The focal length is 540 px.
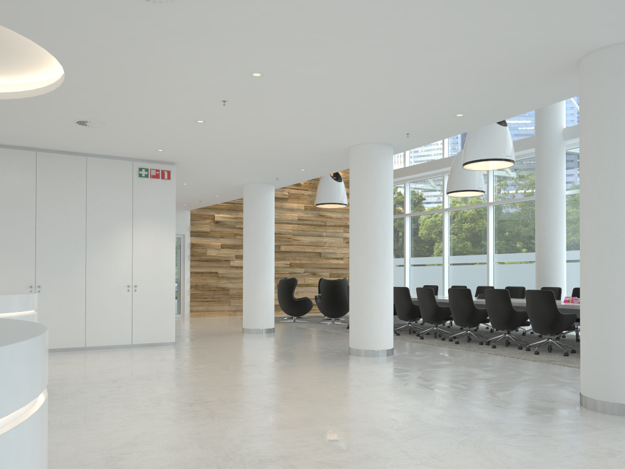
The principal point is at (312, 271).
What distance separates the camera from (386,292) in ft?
25.9

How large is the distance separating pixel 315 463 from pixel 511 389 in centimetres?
302

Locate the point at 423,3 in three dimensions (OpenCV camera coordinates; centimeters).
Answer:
(80, -192, 387)

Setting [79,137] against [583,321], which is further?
[79,137]

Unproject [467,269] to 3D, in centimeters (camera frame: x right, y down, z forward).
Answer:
(441, -7, 1544)

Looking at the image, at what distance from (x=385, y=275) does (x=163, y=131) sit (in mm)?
3667

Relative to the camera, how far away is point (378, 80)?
5387 mm

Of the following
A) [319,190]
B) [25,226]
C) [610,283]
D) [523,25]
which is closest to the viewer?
[523,25]

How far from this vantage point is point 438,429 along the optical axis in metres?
4.08

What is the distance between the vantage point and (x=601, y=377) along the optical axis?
181 inches

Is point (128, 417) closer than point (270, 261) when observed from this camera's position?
Yes

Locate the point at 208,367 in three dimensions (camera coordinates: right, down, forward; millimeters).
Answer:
(-1317, 1213, 6848)

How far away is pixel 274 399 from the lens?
16.6ft

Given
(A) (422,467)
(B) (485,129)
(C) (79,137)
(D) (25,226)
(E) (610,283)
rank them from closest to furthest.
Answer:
(A) (422,467) → (E) (610,283) → (C) (79,137) → (D) (25,226) → (B) (485,129)

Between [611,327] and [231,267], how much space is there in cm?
1274

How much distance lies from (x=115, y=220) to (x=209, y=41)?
4.96 m

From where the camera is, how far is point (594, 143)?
4.66 meters

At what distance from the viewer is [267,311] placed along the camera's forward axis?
1113cm

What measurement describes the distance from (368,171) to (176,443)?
5.20 m

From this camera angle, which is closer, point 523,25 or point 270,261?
point 523,25

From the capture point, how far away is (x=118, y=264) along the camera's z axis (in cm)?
874

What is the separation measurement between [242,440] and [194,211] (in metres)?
12.6

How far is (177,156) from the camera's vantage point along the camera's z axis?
871 cm
